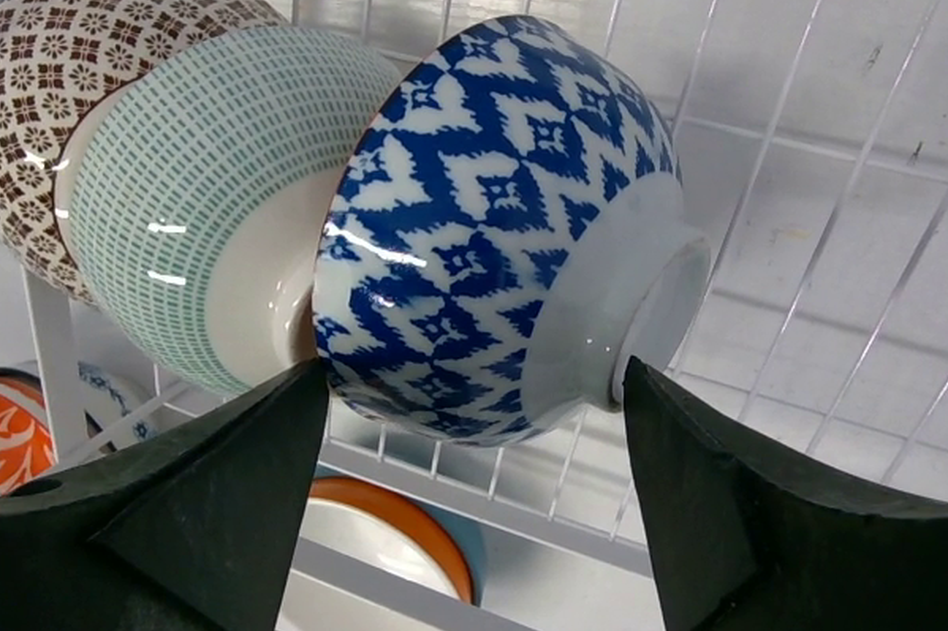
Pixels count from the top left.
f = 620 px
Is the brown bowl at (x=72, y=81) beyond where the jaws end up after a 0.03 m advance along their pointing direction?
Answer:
Yes.
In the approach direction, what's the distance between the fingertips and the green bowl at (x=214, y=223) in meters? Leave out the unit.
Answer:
0.018
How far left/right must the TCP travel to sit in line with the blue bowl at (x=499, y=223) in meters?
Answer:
right 0.006
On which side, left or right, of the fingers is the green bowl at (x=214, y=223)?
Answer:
left
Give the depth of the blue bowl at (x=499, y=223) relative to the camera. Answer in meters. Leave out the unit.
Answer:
0.113
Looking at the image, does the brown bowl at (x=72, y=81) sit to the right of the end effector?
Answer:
No.
